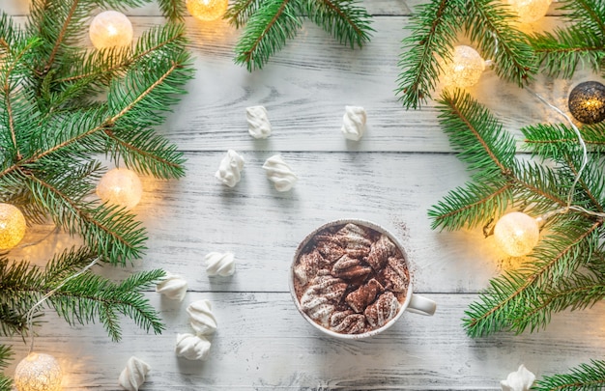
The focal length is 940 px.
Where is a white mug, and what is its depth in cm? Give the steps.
Position in the image: (405, 304)
Endpoints: (297, 250), (432, 314)
Span in pixels = √((432 − 297)² + (314 − 250)²) = 149 px
True span ≈ 12.3 cm
Depth = focal length × true span ÷ span in pixels = 940 × 12.3 ÷ 149 = 77.6 cm
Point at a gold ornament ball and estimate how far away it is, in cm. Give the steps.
Position in the image: (517, 234)
Endpoints: (494, 230), (539, 237)
Span in pixels = √((539 − 494)² + (237 − 230)²) = 46 px
True span ≈ 3.9 cm
Depth = focal length × true span ÷ span in pixels = 940 × 3.9 ÷ 46 = 79.7 cm
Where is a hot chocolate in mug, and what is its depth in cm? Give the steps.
Position in the image: (353, 279)
Endpoints: (295, 256), (434, 312)
Span in pixels = √((434 − 295)² + (312 − 256)²) = 150 px
True span ≈ 12.4 cm
Depth = focal length × true span ÷ span in pixels = 940 × 12.4 ÷ 150 = 77.7 cm
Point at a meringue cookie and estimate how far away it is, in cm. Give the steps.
Position in the image: (279, 173)
Endpoints: (269, 158), (291, 187)
Span in pixels = √((291 − 269)² + (187 − 158)²) = 36 px
True span ≈ 3.3 cm
Depth = focal length × true span ÷ span in pixels = 940 × 3.3 ÷ 36 = 86.2 cm
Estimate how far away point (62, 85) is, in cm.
80.9
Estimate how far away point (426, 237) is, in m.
0.84
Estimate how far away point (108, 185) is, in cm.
80.2
